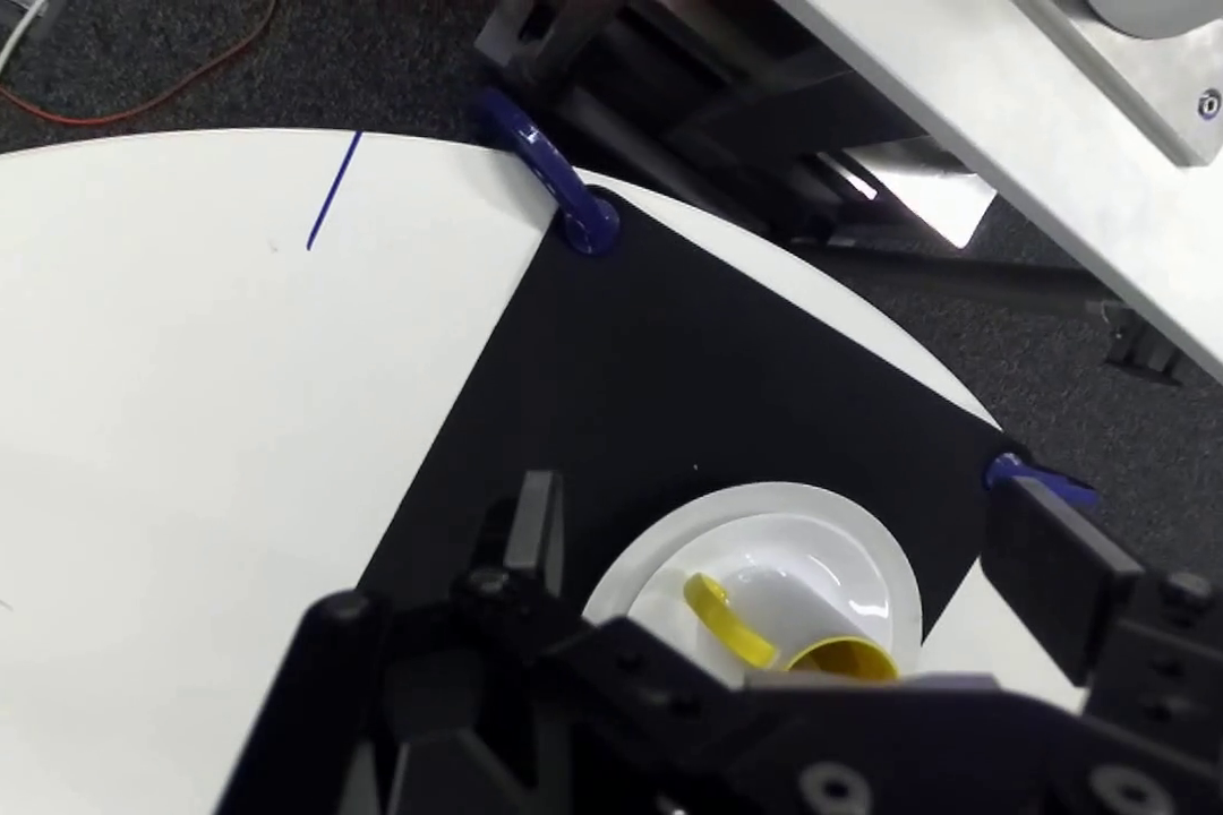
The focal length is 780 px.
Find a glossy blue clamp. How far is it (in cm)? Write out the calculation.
Position in the image: (545, 165)
Edge pixels: (476, 102), (611, 247)
Apparent size = sqrt((611 - 476)**2 + (247 - 102)**2) = 198 px
True size ~ 10.1 cm
Distance from the camera = focal length * true size / apparent size = 780 * 10.1 / 198 = 39.8 cm
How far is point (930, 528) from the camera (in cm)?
52.5
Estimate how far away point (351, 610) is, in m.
0.107
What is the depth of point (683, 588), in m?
0.475
